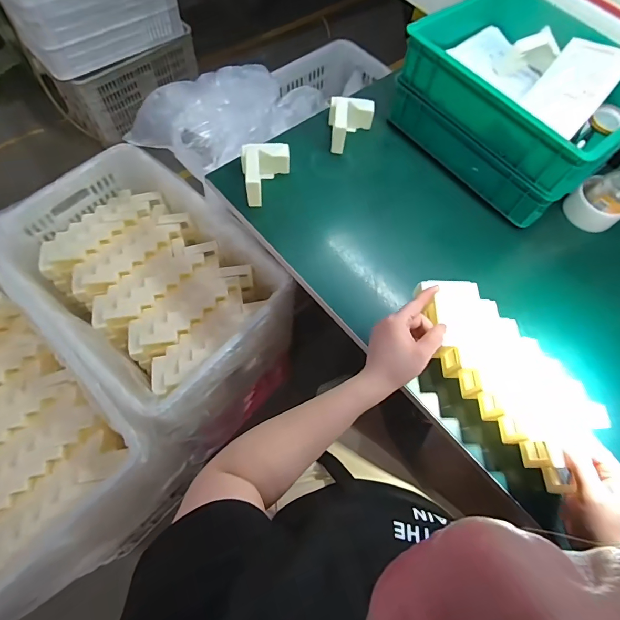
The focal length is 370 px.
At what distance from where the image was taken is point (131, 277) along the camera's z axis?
788 mm

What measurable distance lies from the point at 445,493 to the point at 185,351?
51.5 cm

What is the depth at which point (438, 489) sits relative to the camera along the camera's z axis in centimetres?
56.4

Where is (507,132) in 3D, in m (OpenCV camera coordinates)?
(0.282, -0.254, 0.528)

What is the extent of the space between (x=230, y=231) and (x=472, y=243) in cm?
46.5

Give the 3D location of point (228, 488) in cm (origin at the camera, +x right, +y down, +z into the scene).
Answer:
(-8.2, 17.9, 37.0)

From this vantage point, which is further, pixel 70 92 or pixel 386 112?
pixel 70 92

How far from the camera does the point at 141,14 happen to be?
124.2cm

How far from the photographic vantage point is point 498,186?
587 mm

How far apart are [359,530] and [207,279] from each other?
603 mm

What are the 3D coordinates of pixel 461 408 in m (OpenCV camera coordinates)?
(0.212, 0.138, 0.515)

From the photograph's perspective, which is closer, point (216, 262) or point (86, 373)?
point (86, 373)

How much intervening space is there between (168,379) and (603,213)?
78.4 cm

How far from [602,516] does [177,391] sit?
1.842ft

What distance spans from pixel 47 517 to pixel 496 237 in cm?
87.7

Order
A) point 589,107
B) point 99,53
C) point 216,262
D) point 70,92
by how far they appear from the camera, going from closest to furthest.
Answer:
point 589,107 < point 216,262 < point 99,53 < point 70,92

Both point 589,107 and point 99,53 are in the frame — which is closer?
point 589,107

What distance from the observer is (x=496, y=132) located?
541 millimetres

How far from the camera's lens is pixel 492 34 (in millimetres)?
645

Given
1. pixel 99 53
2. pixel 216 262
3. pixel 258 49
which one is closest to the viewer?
pixel 216 262

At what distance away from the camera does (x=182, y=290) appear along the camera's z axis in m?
0.778

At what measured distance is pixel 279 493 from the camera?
0.402m

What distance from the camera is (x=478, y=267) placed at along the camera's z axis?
0.686 m
